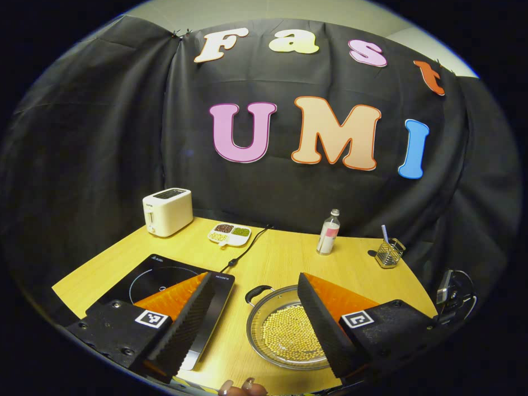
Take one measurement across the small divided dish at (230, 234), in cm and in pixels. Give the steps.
True size ≈ 16.1 cm
Opposite edges: (208, 234), (250, 234)
Size in pixels = 250 - 208 = 42 px
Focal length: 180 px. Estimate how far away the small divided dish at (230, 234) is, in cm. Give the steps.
Depth = focal length * true size / size in pixels = 180 * 16.1 / 42 = 69.0 cm
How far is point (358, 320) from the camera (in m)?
0.061
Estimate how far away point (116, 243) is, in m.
0.508
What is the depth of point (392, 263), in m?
0.452
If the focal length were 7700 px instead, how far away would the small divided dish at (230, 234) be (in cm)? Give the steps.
Depth = focal length * true size / size in pixels = 7700 * 16.1 / 42 = 2951.7 cm
